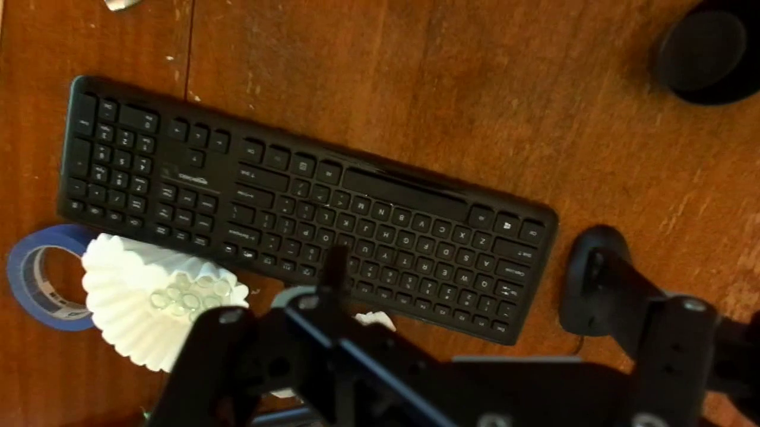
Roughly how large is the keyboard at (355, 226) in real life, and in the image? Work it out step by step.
Actual size ≈ 45.0 cm
Opposite edges: (64, 143), (539, 279)
Size in pixels = √((539 - 64)² + (279 - 143)²) = 494 px
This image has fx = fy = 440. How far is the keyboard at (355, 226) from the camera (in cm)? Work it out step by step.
Depth = focal length × actual size / size in pixels = 440 × 45.0 / 494 = 40.1 cm
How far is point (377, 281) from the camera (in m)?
0.407
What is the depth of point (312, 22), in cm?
36.6
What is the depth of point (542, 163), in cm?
38.5
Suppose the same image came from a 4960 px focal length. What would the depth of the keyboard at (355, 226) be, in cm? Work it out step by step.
Depth = focal length × actual size / size in pixels = 4960 × 45.0 / 494 = 451.8 cm
